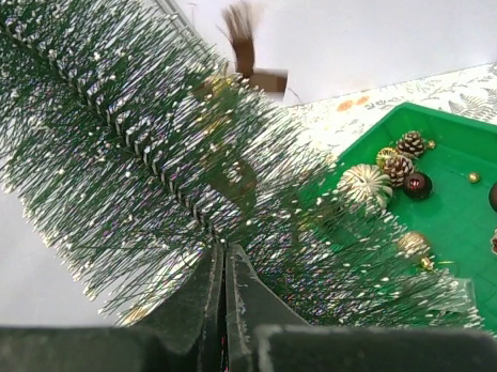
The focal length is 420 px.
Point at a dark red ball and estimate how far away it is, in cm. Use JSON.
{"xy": [417, 187], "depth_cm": 54.9}
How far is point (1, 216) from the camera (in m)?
0.771
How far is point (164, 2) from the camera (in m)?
0.941
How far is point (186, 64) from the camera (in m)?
0.159
